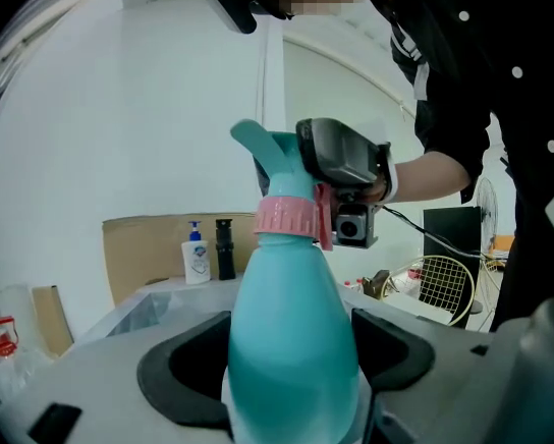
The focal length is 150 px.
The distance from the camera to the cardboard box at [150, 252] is 45.7 cm.
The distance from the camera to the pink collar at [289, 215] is 6.8 cm.
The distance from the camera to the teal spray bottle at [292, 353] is 5.0 cm.
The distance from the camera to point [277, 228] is 6.8 cm.
